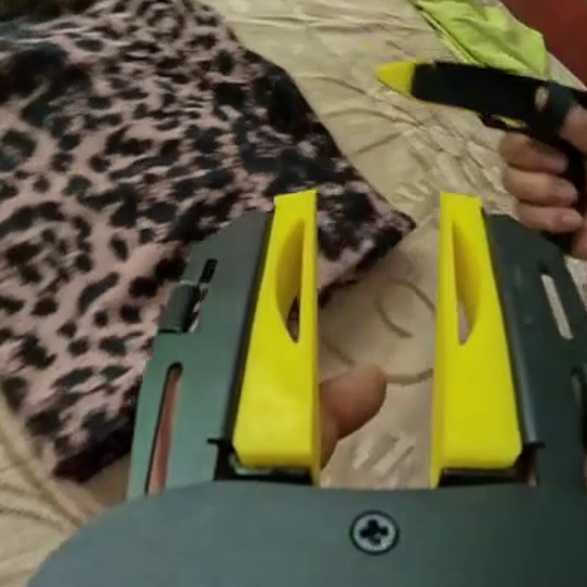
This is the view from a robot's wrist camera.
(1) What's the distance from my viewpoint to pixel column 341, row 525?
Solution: 54 millimetres
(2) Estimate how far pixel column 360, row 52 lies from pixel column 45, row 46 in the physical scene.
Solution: 423 millimetres
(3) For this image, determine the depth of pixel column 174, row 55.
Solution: 346 millimetres
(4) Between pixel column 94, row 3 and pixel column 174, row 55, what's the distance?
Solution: 119 millimetres
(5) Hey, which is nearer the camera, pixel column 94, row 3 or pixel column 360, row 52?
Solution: pixel column 94, row 3
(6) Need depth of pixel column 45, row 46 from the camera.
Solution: 297 millimetres
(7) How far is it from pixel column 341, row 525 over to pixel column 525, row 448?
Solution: 34 millimetres
